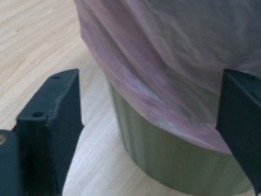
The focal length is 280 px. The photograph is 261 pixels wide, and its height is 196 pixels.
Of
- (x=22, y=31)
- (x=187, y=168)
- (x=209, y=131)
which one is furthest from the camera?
(x=22, y=31)

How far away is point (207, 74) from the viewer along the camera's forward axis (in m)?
0.112

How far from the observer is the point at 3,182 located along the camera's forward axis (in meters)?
0.058

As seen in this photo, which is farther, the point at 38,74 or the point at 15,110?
the point at 38,74

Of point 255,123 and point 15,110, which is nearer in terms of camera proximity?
point 255,123

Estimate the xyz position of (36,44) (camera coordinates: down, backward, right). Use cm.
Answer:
(-7.5, -38.4, -13.1)

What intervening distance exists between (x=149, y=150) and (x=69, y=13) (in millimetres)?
306

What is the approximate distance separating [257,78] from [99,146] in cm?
19.5

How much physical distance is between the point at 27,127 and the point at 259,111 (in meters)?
0.066

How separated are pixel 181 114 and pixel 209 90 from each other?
2.9cm

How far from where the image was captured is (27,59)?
14.20 inches

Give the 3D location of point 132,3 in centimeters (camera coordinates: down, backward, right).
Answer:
(-3.9, -11.4, 0.1)

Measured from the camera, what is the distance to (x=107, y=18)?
127 mm

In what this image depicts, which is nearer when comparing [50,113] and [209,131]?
[50,113]

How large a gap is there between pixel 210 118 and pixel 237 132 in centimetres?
4.2

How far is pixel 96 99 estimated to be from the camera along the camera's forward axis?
0.311m

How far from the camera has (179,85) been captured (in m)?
0.132

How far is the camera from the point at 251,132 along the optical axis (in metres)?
0.086

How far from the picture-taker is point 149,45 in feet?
0.418

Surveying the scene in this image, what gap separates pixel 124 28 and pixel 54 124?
6.5cm

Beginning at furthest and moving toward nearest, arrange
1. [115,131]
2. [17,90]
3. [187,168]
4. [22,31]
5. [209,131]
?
[22,31]
[17,90]
[115,131]
[187,168]
[209,131]

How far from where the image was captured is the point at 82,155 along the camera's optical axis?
263 mm

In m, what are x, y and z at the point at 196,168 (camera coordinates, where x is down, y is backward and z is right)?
(0.050, -0.202, 0.047)
